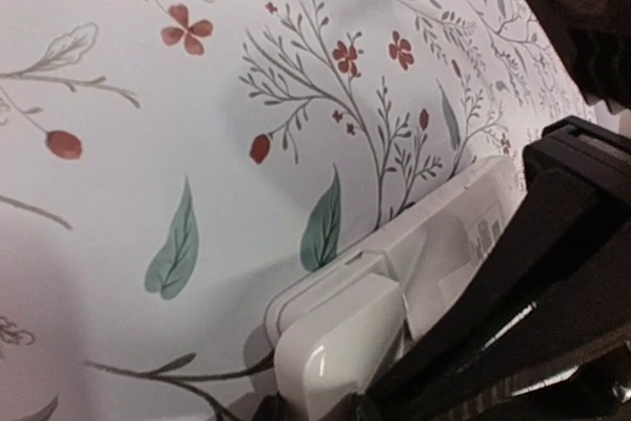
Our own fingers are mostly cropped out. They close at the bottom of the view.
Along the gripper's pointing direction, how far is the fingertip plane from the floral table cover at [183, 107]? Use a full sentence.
Depth-wise, along the approach, the floral table cover lies in front of the fingers by 3.1 cm.

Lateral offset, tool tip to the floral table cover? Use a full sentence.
Taken left-right from the claw, the floral table cover is located 3.2 cm left.

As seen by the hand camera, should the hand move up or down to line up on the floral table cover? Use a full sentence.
Aiming the end effector at the floral table cover requires, in the camera image, a move up.

